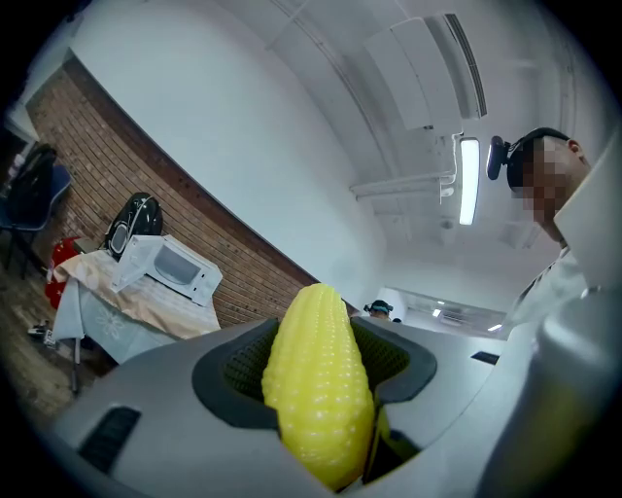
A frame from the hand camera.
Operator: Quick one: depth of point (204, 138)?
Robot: 75.2 centimetres
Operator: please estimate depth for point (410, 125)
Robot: 89.0 centimetres
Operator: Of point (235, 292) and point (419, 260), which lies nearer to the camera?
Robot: point (235, 292)
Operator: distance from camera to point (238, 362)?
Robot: 6.2 centimetres
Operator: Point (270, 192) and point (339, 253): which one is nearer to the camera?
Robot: point (270, 192)
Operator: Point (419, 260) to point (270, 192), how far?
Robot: 284.7 centimetres
